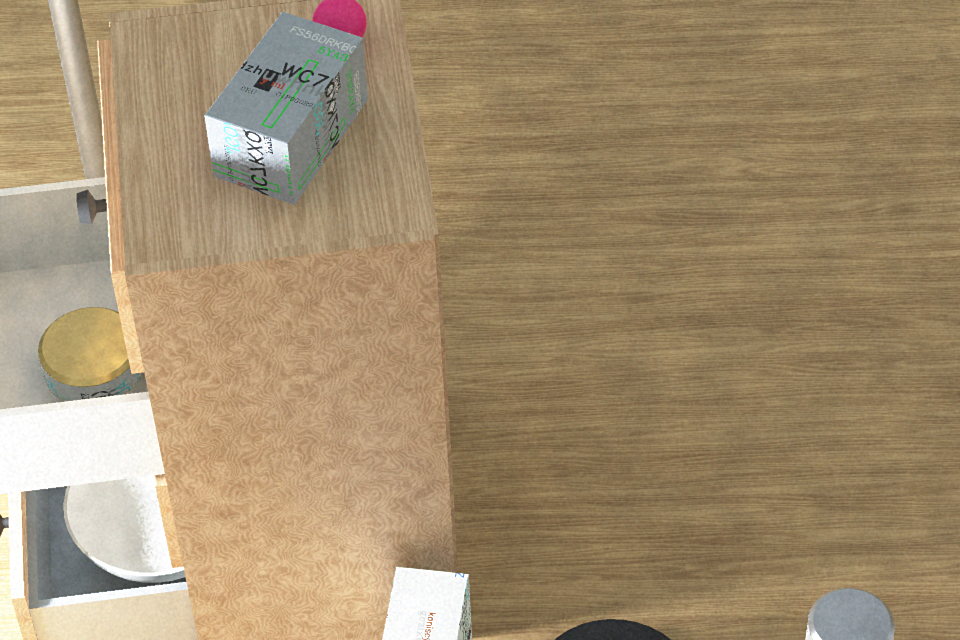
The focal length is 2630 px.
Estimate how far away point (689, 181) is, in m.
2.723
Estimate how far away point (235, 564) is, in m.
2.237
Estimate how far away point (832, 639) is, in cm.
223.8
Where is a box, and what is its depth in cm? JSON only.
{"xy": [287, 107], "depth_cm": 194.5}
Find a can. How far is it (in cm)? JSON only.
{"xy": [86, 355], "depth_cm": 218.7}
